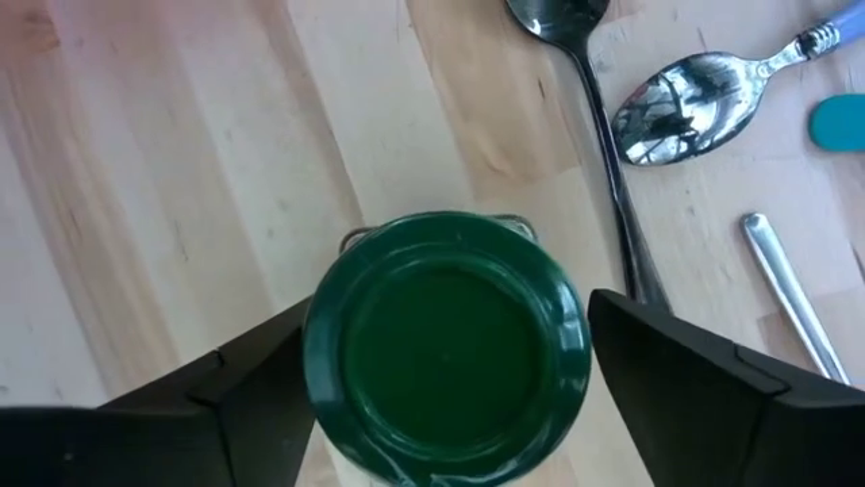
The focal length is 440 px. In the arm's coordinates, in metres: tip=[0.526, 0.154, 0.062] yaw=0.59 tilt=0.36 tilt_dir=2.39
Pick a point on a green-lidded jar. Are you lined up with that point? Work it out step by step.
Green-lidded jar: pixel (449, 344)
Spot straight below the gripper: (472, 316)
Error right in the image ≈ -0.004 m
Error up in the image ≈ 0.003 m
Image right, in the arm's axes = (cos(yaw), sin(yaw)) = (cos(0.59), sin(0.59)) = (0.831, 0.556)
Image up, in the arm's axes = (-sin(yaw), cos(yaw)) = (-0.556, 0.831)
Move = error right × image right + error up × image up = -0.004 × (0.831, 0.556) + 0.003 × (-0.556, 0.831) = (-0.005, 0.000) m
New position = tip + move = (0.526, 0.154) + (-0.005, 0.000) = (0.521, 0.154) m
Length of the move = √((-0.005)² + 0.000²) = 0.005 m
Lined up (within 0.02 m)? 0.005 < 0.02, so yes
